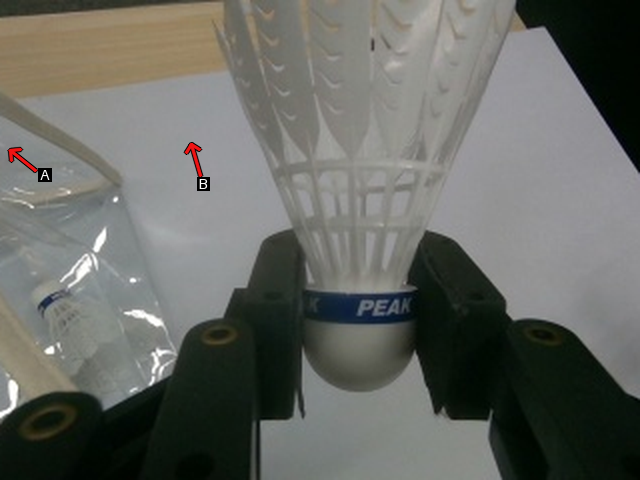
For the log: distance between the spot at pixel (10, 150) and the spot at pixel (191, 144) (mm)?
131 mm
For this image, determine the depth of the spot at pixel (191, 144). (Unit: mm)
365 mm
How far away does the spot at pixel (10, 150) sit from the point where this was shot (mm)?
318 mm
